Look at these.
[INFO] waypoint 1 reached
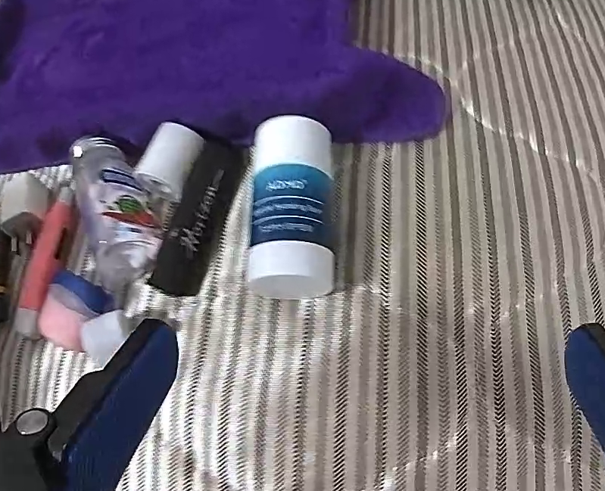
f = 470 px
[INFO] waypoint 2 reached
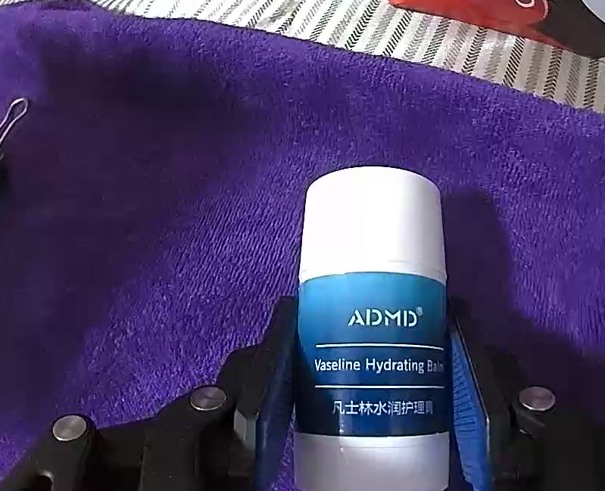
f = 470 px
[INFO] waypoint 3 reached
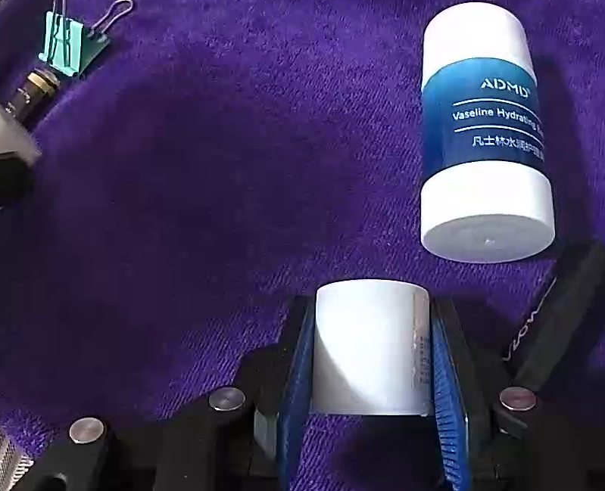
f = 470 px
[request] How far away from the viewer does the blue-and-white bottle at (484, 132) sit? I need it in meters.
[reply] 0.106 m
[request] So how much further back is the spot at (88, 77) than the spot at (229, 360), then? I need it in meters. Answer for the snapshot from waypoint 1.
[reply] 0.095 m
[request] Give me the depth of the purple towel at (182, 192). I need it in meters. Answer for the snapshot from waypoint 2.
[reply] 0.155 m
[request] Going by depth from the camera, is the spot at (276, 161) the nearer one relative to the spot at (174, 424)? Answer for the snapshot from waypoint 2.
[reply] no
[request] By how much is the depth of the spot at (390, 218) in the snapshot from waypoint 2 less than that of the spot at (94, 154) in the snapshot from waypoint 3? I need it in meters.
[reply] 0.075 m
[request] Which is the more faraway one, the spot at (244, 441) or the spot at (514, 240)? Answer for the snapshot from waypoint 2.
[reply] the spot at (514, 240)
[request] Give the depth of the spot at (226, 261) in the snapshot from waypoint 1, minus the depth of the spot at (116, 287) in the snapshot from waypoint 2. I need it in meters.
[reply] 0.071 m
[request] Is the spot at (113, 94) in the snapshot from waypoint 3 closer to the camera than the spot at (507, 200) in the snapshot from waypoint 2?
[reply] no
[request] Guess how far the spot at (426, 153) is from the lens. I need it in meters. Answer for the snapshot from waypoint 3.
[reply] 0.120 m
